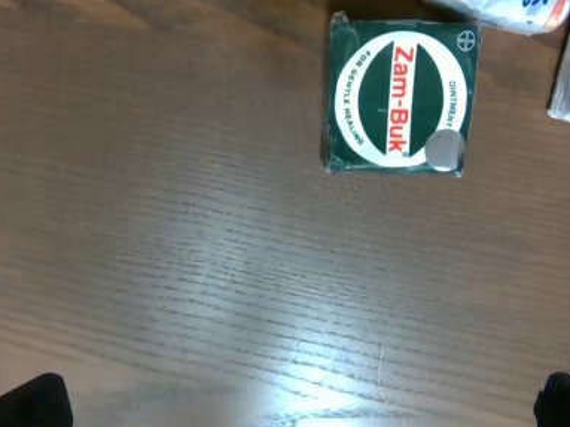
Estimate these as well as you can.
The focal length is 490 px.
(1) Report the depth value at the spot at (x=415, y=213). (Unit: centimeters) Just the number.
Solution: 24
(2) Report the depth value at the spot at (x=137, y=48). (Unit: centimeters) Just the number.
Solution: 23
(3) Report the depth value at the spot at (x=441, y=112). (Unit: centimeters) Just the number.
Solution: 20
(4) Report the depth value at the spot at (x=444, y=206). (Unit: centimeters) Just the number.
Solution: 24
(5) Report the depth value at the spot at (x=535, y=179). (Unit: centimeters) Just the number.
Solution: 23
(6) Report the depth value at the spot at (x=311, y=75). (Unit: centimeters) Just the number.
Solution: 23
